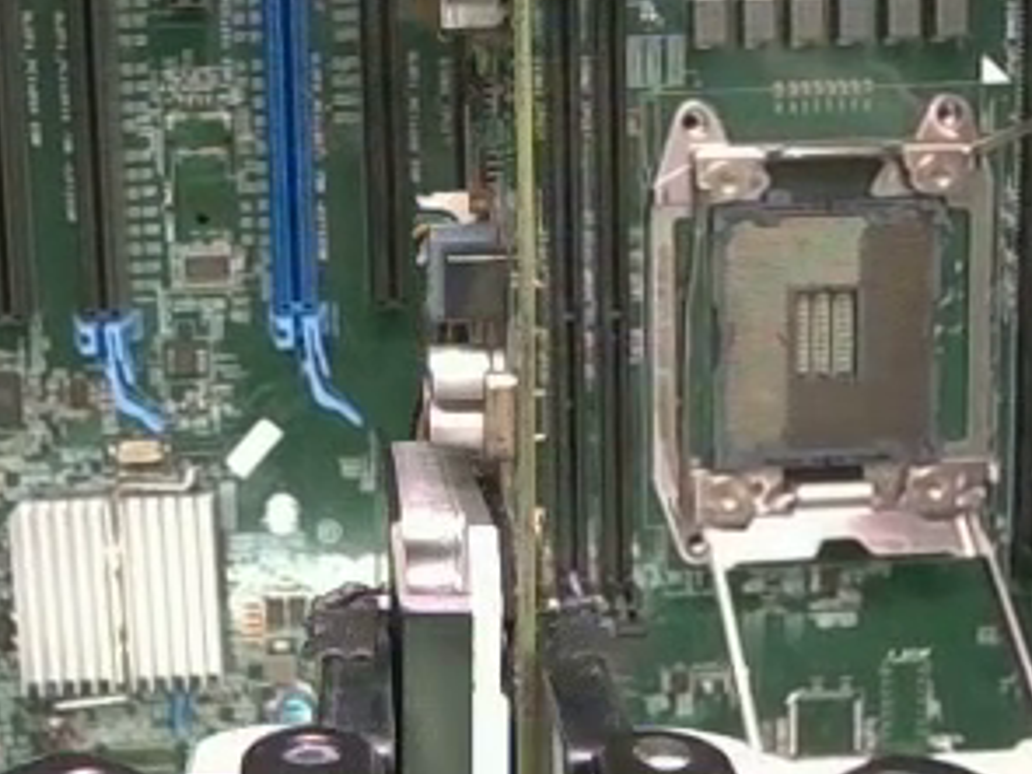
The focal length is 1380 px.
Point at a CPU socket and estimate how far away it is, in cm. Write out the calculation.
Position in the image: (820, 271)
Edge pixels: (820, 145), (820, 551)
Span in pixels = 551 - 145 = 406 px
Physical span: about 8.7 cm
Depth = focal length * physical span / span in pixels = 1380 * 8.7 / 406 = 29.6 cm
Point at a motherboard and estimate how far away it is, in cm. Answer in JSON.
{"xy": [145, 190], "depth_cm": 29.3}
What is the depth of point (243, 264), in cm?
29.6
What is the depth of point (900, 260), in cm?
29.9
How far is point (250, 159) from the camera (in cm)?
29.3
